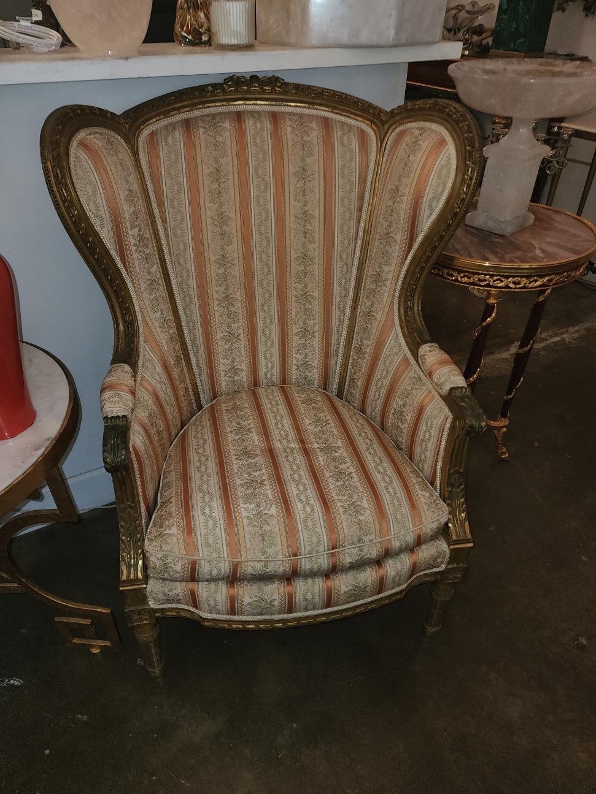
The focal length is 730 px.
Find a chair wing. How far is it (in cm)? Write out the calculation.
Location: (148, 301)
Endpoints: (101, 127), (145, 521)
Size in pixels = √((145 - 101)² + (521 - 127)²) = 396 px
Actual size ≈ 74.7 cm
Distance from the camera = focal length · actual size / size in pixels = 730 · 74.7 / 396 = 137.7 cm
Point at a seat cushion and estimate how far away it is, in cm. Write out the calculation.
Location: (302, 587)
Endpoints: (154, 607), (445, 564)
Size in pixels = √((445 - 154)² + (607 - 564)²) = 294 px
Actual size ≈ 54.0 cm
Distance from the camera = focal length · actual size / size in pixels = 730 · 54.0 / 294 = 134.1 cm
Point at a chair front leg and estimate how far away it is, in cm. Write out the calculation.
Location: (132, 545)
Endpoints: (113, 416), (153, 675)
Size in pixels = √((153 - 113)² + (675 - 416)²) = 262 px
Actual size ≈ 46.0 cm
Distance from the camera = focal length · actual size / size in pixels = 730 · 46.0 / 262 = 128.2 cm
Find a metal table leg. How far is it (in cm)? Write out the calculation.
Location: (518, 370)
Endpoints: (498, 454), (542, 290)
Size in pixels = √((542 - 498)² + (454 - 290)²) = 170 px
Actual size ≈ 46.6 cm
Distance from the camera = focal length · actual size / size in pixels = 730 · 46.6 / 170 = 200.1 cm
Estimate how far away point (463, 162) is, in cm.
134.6
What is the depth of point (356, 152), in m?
1.49
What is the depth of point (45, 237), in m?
1.54
